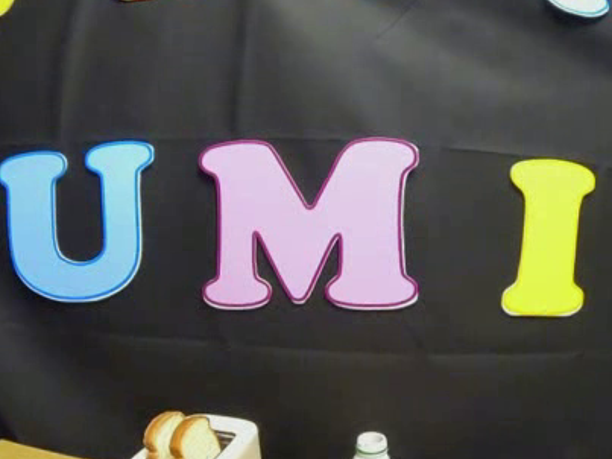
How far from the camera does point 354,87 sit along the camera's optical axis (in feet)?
2.63

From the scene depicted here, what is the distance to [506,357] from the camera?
77.7cm

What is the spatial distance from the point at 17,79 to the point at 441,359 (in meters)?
0.99

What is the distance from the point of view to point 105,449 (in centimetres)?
81.1

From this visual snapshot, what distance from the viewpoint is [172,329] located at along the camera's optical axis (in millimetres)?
812

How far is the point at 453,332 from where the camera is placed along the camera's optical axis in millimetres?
784

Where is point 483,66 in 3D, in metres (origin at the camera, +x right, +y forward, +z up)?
(0.312, 0.791, 0.339)

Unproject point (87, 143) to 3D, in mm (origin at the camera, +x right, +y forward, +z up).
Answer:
(-396, 813, 183)

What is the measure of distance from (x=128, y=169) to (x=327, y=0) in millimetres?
496

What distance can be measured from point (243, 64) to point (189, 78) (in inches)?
3.95

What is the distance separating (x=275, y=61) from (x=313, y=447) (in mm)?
777

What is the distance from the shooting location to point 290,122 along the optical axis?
0.81 metres

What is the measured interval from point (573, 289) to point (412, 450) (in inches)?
17.41

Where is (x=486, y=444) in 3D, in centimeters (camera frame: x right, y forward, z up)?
(33.3, 77.5, -44.5)

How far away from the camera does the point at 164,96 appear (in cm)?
81.8

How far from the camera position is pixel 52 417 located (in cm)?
80.1

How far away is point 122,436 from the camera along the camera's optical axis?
81.2 cm

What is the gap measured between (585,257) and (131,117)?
0.86m
